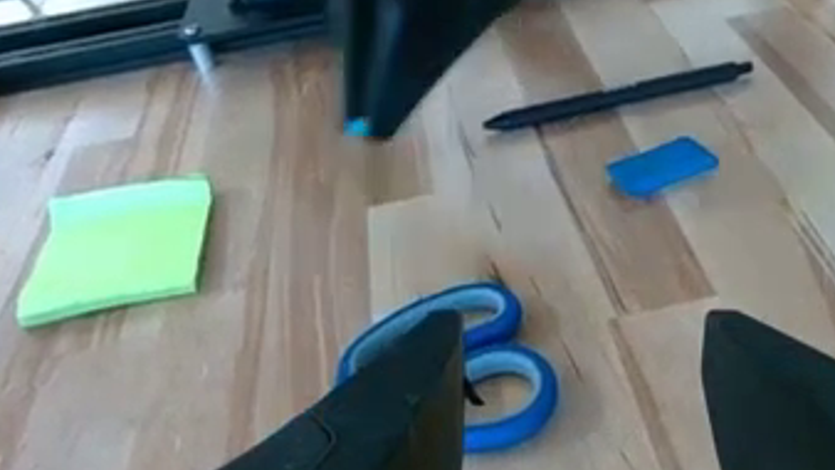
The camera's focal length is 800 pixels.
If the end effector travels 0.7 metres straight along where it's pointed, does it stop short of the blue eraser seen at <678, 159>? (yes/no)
no
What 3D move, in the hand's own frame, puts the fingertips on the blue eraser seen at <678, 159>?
right 0.060 metres; down 0.050 metres; forward 0.265 metres
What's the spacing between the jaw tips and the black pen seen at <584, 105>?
approx. 0.318 metres
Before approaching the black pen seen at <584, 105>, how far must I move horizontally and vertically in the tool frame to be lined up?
right 0.019 metres; down 0.035 metres
